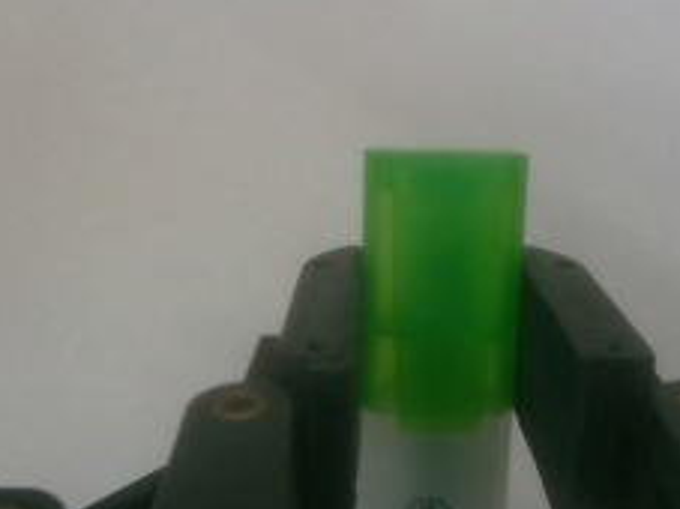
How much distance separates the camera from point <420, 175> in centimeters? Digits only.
8.9
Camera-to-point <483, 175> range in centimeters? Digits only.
8.8
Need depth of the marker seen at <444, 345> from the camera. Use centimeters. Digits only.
9.1
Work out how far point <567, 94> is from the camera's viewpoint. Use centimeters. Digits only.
22.1
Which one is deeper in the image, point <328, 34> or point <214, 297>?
point <328, 34>
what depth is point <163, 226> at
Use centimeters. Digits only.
21.6
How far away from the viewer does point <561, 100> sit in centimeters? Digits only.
22.0
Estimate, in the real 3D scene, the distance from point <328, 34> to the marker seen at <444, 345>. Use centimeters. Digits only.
17.7
